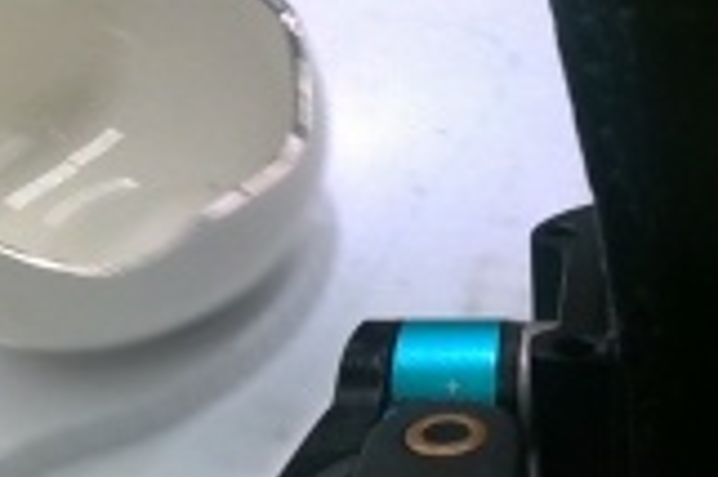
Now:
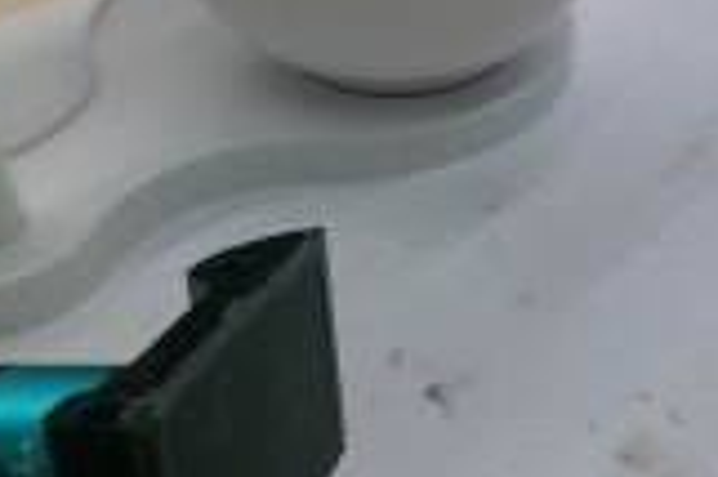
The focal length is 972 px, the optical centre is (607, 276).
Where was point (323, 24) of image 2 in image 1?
[52, 326]
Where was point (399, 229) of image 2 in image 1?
out of view
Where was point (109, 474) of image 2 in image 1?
on the gripper
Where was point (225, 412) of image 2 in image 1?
on the gripper
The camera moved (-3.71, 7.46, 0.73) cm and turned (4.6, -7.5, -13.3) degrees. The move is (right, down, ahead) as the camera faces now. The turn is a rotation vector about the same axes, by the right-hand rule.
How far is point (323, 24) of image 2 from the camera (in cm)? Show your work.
Match in image 1: (52, 326)
Lens distortion: small
Corrected for the turn = (52, 326) rotated by (-4.6, 7.5, 13.3) degrees = (202, 291)
Parallax in y = 291 - 24 = 267 px
Pixels from centre = 291 - 276 = 15 px
Depth = (focal length × move down - pixels from centre × move ahead) / parallax = (972 × 7.46 - 15 × 0.73) / 267 = (7251.12 - 10.95) / 267 = 7240.17 / 267 = 27.1 cm
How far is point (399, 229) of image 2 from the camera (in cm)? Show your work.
Match in image 1: out of view, so can't triangulate
Estimated depth ≈ 28.5 cm
